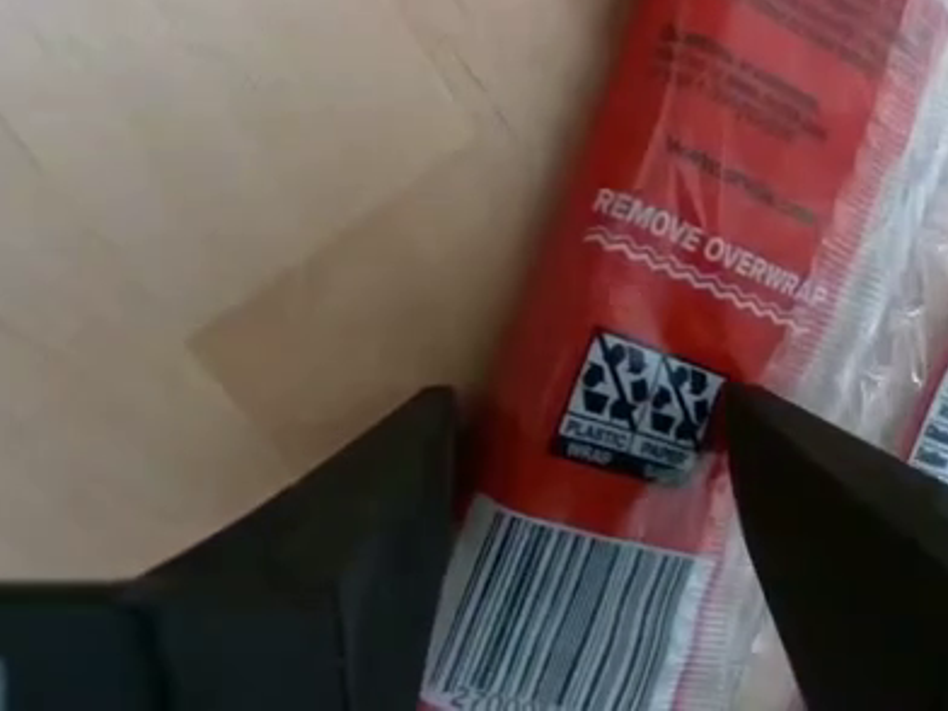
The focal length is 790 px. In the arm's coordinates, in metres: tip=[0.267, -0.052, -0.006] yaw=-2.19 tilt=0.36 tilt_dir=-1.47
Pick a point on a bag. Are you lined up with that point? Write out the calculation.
Bag: pixel (852, 73)
Going straight down, the gripper lands at: (601, 411)
Gap right in the picture ~ 0.037 m
Gap up in the picture ~ 0.047 m
Picture right, in the arm's axes = (cos(yaw), sin(yaw)) = (cos(-2.19), sin(-2.19)) = (-0.580, -0.814)
Picture up, in the arm's axes = (-sin(yaw), cos(yaw)) = (0.814, -0.580)
Move = gap right * picture right + gap up * picture up = 0.037 * (-0.580, -0.814) + 0.047 * (0.814, -0.580) = (0.017, -0.057) m
New position = tip + move = (0.267, -0.052) + (0.017, -0.057) = (0.284, -0.109) m
Length of the move = sqrt(0.017**2 + (-0.057)**2) = 0.059 m
Lined up (within 0.02 m)? 0.059 >= 0.02, so no
